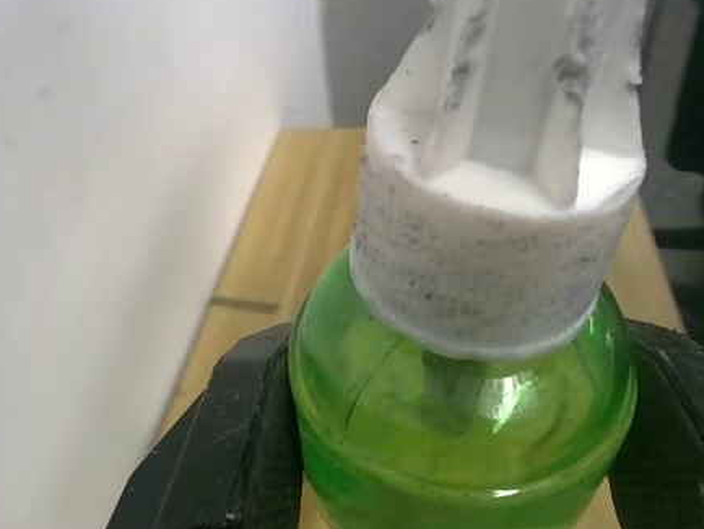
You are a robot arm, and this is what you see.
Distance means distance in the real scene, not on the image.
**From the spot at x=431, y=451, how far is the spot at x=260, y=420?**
1.8 centimetres

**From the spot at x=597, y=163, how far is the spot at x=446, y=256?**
1.6 centimetres

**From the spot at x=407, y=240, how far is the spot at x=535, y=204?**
1.2 centimetres

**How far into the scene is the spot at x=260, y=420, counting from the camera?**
6.6 centimetres

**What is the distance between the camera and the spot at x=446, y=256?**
5.5 centimetres

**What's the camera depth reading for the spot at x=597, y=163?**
5.5 centimetres

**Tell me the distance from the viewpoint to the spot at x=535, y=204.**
5.3 centimetres

